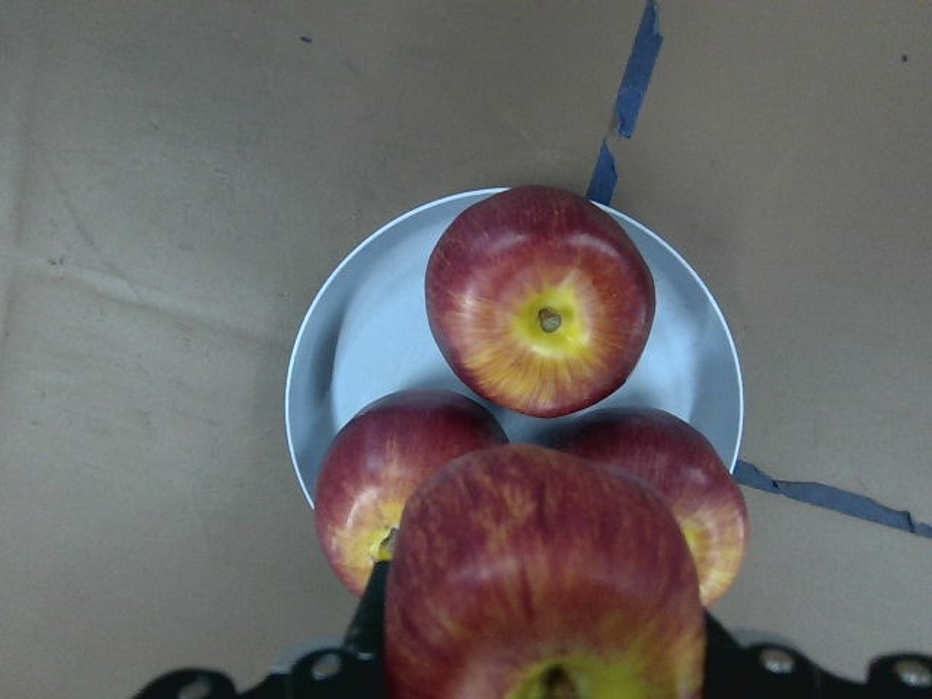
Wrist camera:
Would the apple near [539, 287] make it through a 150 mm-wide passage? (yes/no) yes
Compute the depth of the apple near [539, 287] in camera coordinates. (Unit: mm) 208
